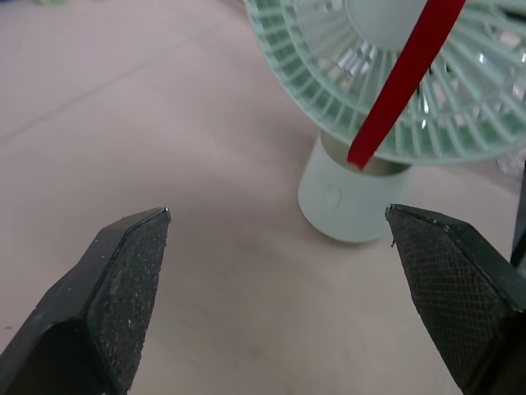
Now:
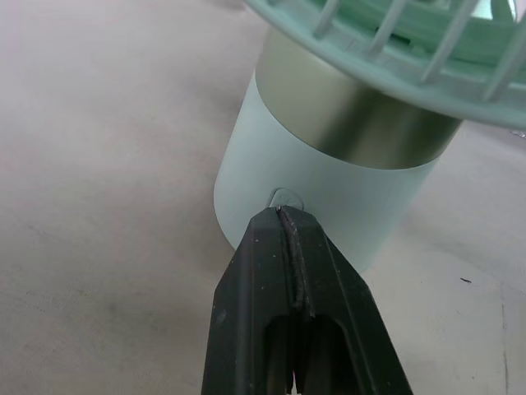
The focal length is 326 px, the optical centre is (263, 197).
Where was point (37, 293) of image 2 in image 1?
[227, 243]
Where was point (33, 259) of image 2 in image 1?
[222, 228]
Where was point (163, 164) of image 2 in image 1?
[276, 185]
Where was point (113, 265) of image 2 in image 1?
[258, 234]
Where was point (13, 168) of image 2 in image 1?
[205, 182]
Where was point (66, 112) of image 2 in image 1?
[223, 152]
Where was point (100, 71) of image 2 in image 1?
[236, 126]
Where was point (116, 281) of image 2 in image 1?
[260, 241]
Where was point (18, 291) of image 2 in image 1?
[219, 241]
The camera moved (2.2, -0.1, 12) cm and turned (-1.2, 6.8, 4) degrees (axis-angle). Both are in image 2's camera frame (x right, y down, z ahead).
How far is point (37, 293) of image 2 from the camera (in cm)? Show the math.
Match in image 1: (227, 243)
Lens distortion: small
With the camera's turn undone = (227, 243) rotated by (1.2, -6.8, -4) degrees = (190, 241)
Disparity in x = 190 − 37 = 153 px
Pixels from centre = 190 − 263 = -73 px
Depth = (focal length × move right − pixels from centre × move ahead) / disparity = (326 × 2.2 − (-73) × 12) / 153 = (717.2 − (-876)) / 153 = 1593.2 / 153 = 10.4 cm
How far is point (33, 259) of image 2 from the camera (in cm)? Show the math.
Match in image 1: (222, 228)
Lens distortion: small
With the camera's turn undone = (222, 228) rotated by (1.2, -6.8, -4) degrees = (184, 226)
Disparity in x = 184 − 33 = 151 px
Pixels from centre = 184 − 263 = -79 px
Depth = (focal length × move right − pixels from centre × move ahead) / disparity = (326 × 2.2 − (-79) × 12) / 151 = (717.2 − (-948)) / 151 = 1665.2 / 151 = 11.0 cm
